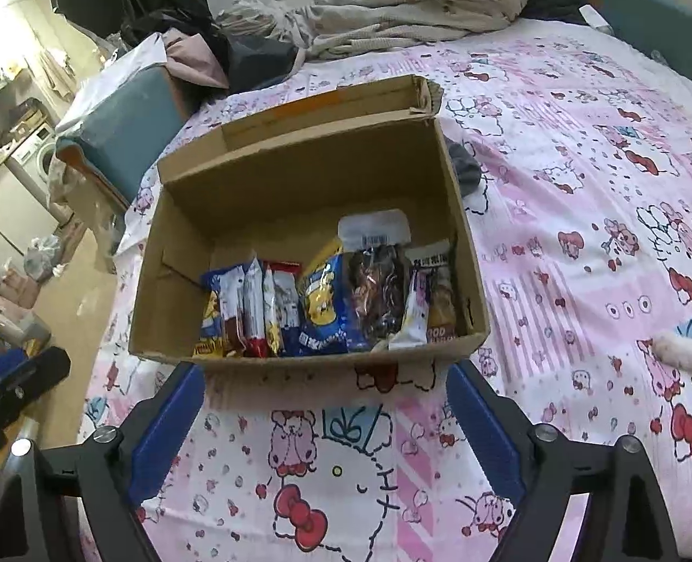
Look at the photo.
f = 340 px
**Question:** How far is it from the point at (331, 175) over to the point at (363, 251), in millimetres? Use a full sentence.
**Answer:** distance from the point at (331, 175) to the point at (363, 251) is roughly 81 mm

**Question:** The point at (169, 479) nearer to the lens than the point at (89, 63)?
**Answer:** Yes

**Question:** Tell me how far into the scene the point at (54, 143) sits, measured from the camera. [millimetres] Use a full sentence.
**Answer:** By my estimate, the point at (54, 143) is 1851 mm from the camera.

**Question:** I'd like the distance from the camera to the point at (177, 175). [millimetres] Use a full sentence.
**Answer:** By my estimate, the point at (177, 175) is 307 mm from the camera.

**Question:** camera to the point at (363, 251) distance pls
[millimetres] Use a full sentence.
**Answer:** The camera is separated from the point at (363, 251) by 316 mm.

